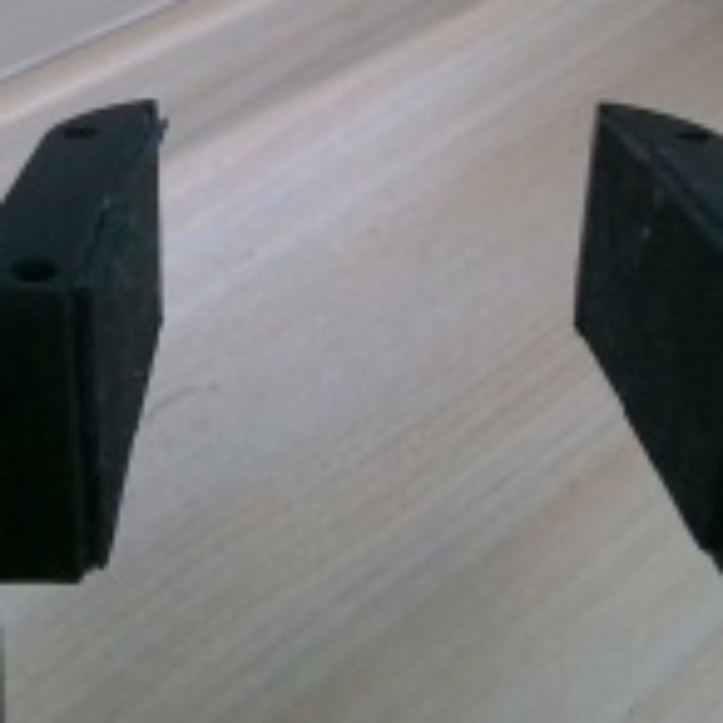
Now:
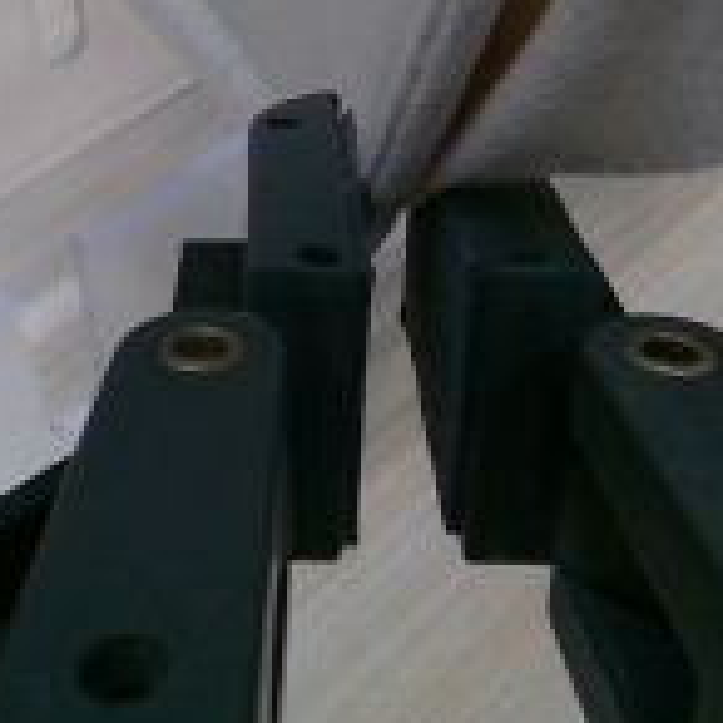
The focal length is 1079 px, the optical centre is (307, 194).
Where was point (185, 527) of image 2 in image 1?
on the gripper
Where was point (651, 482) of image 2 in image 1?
on the gripper
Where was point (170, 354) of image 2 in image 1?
on the gripper
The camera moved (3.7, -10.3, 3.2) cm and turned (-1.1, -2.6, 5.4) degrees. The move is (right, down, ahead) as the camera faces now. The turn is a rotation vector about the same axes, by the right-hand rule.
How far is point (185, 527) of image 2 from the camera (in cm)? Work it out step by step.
Same point in image 1: it moves with the camera, so can't triangulate
Depth ≈ 5.9 cm
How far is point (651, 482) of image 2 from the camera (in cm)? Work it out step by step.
Same point in image 1: it moves with the camera, so can't triangulate
Depth ≈ 6.5 cm
